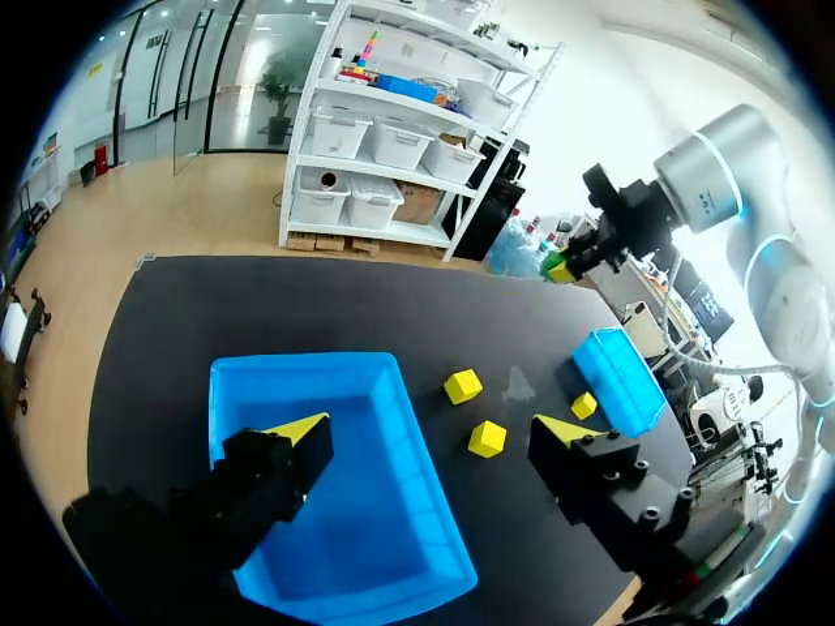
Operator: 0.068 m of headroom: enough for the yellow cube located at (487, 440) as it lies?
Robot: yes
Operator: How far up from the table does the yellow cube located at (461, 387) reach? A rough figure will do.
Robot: 0.03 m
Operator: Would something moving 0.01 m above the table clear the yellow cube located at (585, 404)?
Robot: no
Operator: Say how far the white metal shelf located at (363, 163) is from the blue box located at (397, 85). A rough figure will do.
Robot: 0.45 m
